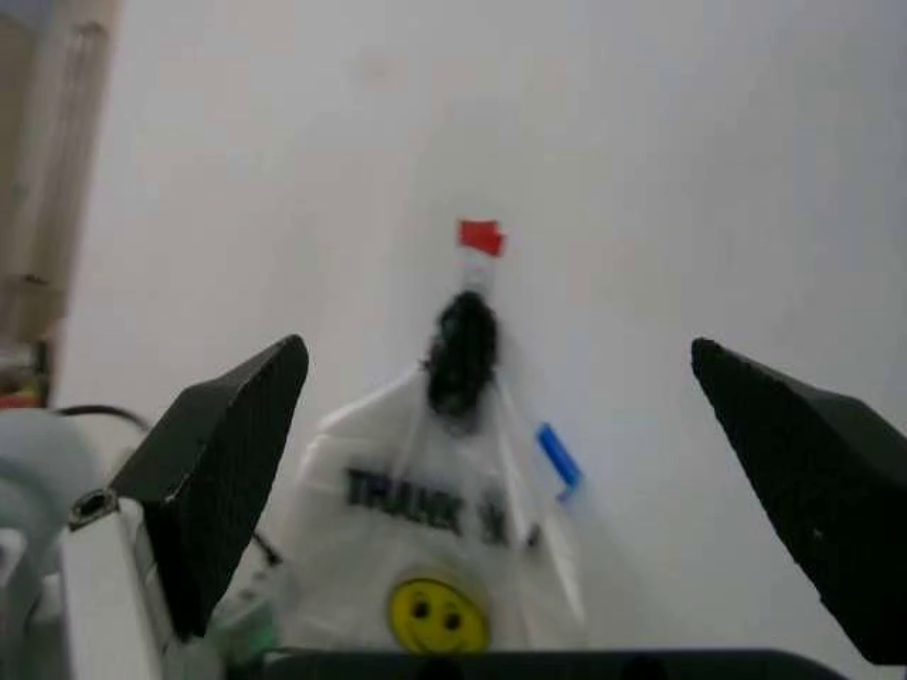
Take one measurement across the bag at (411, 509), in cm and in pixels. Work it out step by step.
Real size: about 31.4 cm
Opposite edges: (293, 508), (563, 512)
Size in the image = sqrt((563 - 293)^2 + (512 - 508)^2) = 270 px
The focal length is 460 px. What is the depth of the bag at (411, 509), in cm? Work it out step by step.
Depth = focal length * real size / size in the image = 460 * 31.4 / 270 = 53.5 cm
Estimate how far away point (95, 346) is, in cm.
85.7
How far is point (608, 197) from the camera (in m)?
0.514
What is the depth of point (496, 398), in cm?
51.3
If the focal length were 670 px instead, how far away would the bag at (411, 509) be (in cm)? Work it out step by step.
Depth = focal length * real size / size in the image = 670 * 31.4 / 270 = 77.9 cm
